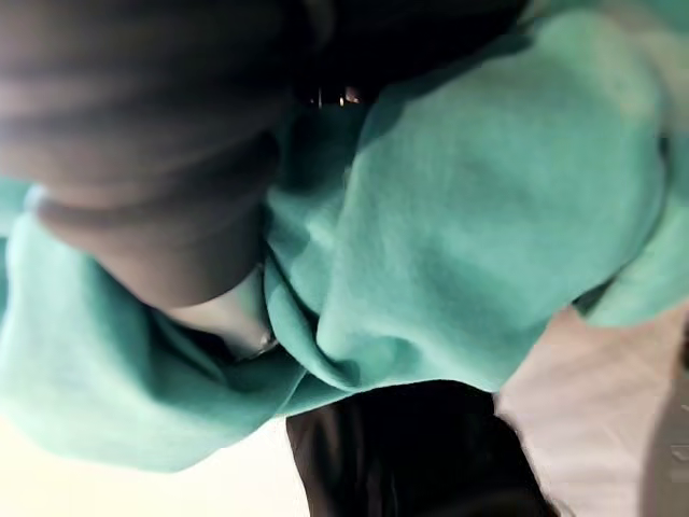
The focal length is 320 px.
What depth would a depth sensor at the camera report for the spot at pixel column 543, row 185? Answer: 61 mm
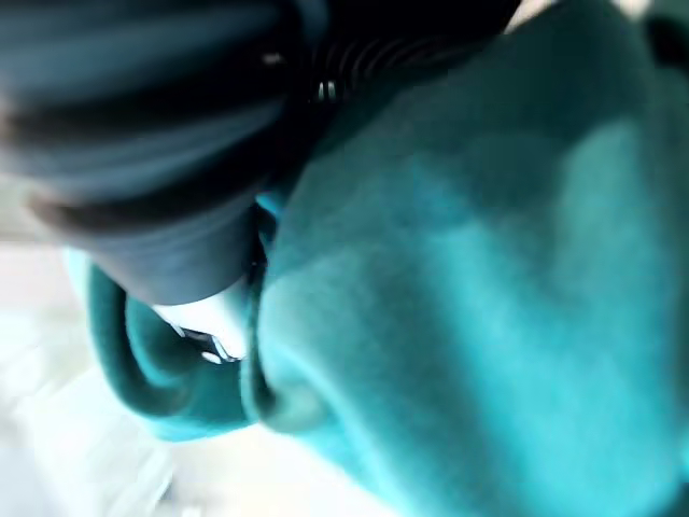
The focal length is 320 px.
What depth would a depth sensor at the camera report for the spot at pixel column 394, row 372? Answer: 73 mm
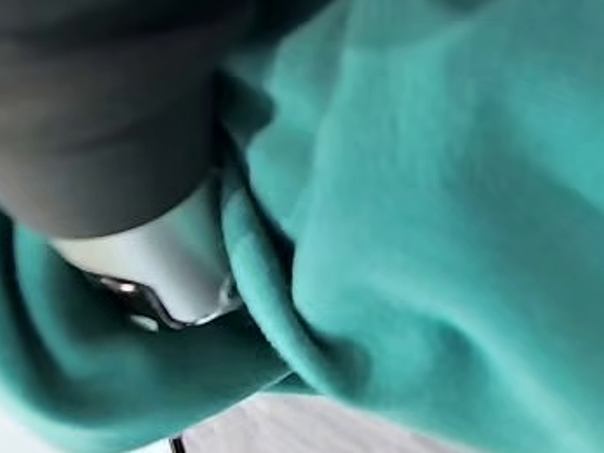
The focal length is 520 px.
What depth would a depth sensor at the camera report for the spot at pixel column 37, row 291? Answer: 80 mm
